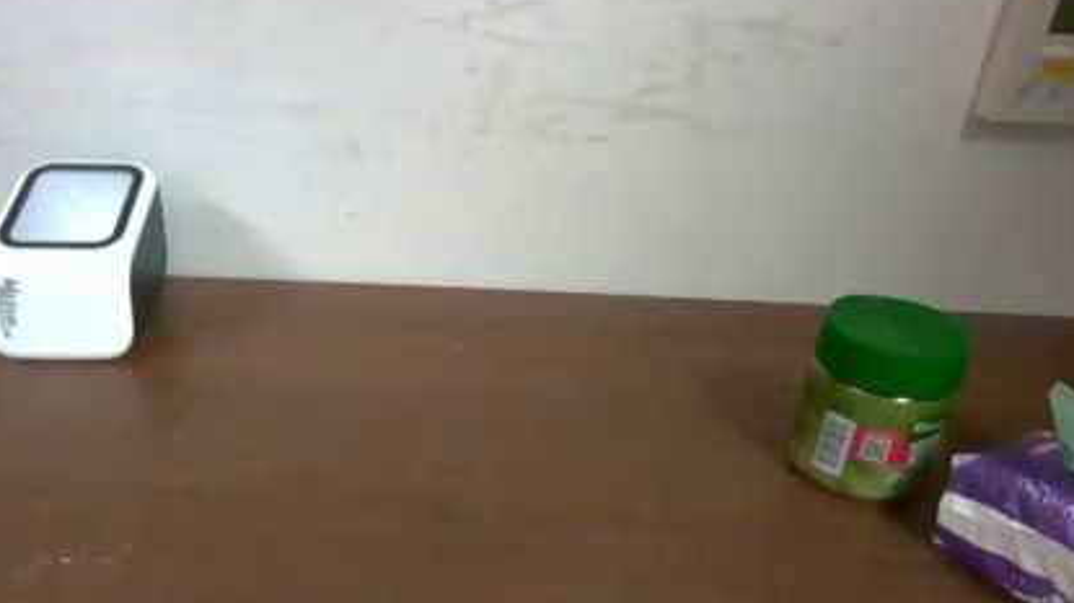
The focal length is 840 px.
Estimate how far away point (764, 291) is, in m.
0.625
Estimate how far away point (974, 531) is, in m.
0.362
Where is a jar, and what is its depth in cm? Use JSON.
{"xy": [894, 348], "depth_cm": 37.6}
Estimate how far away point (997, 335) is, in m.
0.597
